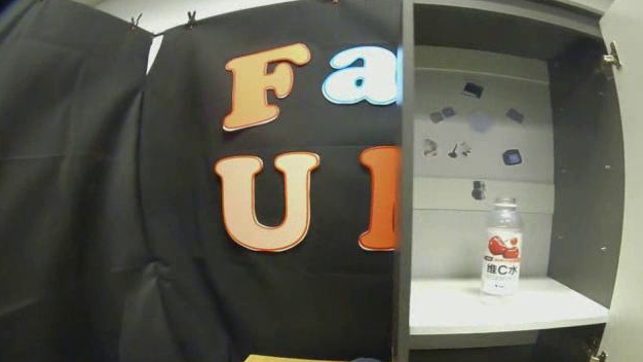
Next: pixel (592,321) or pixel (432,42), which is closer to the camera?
pixel (592,321)
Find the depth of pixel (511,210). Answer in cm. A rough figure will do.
48cm
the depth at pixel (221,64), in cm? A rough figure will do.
107cm
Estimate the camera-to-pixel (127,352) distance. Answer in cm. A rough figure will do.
78cm
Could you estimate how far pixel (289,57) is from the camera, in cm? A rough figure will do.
103cm
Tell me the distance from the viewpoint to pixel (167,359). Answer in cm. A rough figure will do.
88cm
